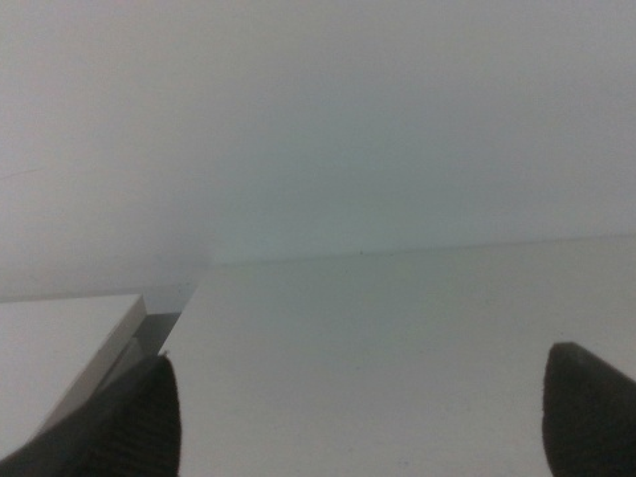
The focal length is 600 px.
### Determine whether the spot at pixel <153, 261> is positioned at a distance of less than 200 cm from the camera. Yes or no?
yes

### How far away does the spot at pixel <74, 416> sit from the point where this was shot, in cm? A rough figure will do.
9 cm

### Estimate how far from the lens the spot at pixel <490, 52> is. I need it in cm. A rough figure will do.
57 cm

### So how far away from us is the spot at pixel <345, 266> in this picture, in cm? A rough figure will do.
64 cm

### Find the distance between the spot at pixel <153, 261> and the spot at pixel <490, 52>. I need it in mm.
424 mm

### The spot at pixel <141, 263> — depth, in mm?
691 mm

